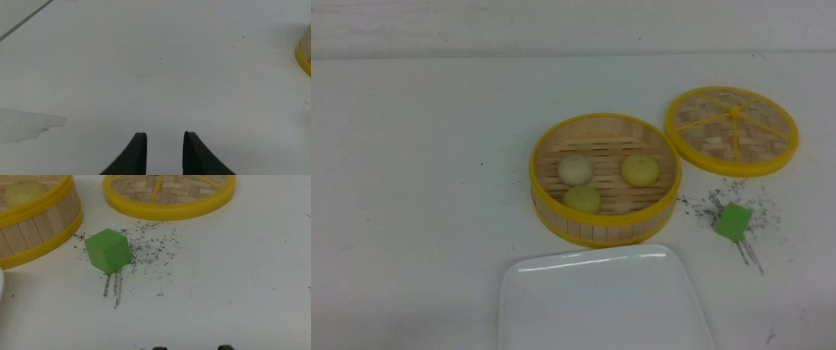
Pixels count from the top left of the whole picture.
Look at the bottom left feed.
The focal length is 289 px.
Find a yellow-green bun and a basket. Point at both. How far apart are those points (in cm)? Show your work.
Yellow-green bun: at (24, 192), depth ≈ 36.2 cm
Basket: at (18, 236), depth ≈ 33.1 cm
Difference in the image plane ≈ 6.2 cm
Depth difference = 36.2 - 33.1 = 3.1 cm
Distance = √(difference in the image plane² + depth difference²) = √(6.2² + 3.1²) = 6.9 cm
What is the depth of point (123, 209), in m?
0.430
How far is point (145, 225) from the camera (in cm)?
41.0
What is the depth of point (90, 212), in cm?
44.4
